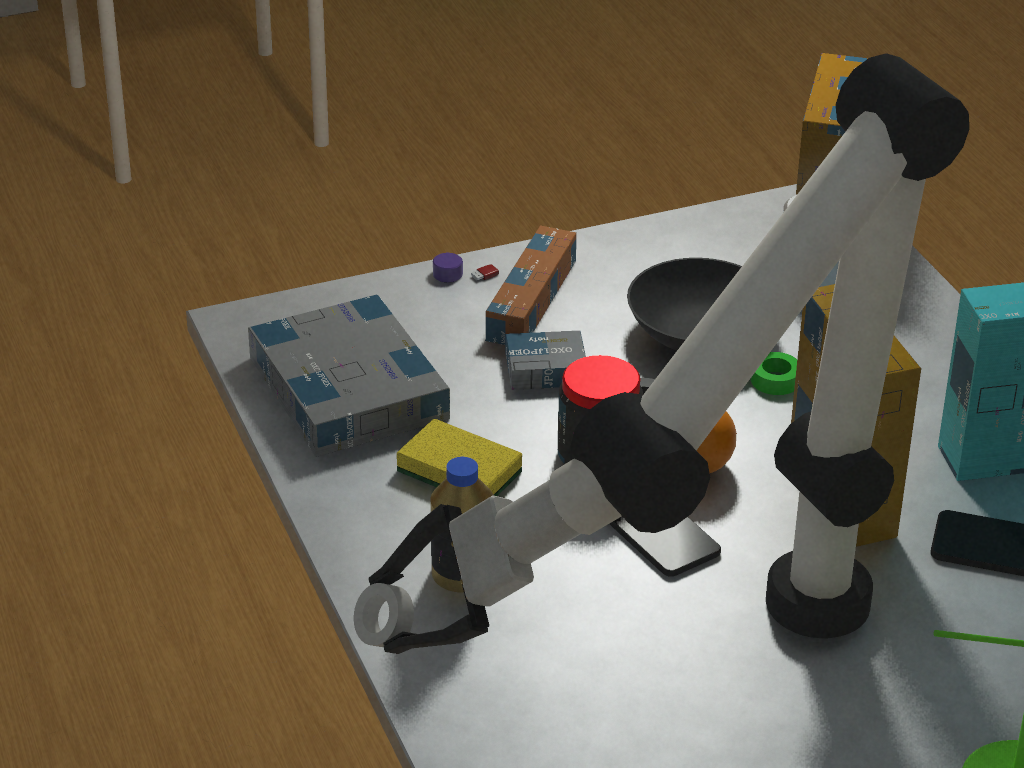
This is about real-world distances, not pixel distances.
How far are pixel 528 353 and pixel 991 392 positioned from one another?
19.94 inches

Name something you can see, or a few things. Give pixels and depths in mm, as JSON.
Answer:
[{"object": "plug", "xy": [485, 272], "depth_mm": 2690}]

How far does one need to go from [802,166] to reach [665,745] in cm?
81.8

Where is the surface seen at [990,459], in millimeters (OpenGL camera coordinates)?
(494, -78, -2388)

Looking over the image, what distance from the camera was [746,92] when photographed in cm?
453.7

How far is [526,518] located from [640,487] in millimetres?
122

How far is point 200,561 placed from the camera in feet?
11.135

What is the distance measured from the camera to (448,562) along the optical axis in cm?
223.2

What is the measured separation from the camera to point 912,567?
7.505 ft

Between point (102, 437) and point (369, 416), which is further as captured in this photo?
point (102, 437)

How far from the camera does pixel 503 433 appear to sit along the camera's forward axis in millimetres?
2456

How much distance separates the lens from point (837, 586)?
2.191m

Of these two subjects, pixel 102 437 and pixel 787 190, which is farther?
pixel 102 437

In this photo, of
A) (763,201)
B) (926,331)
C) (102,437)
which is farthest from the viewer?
(102,437)

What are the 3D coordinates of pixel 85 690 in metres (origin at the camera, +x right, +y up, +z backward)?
(-0.585, -0.421, -3.175)

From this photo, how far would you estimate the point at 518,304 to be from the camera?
8.458 ft

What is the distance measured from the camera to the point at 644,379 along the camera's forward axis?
2504 mm

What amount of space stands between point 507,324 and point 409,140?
186.1 cm
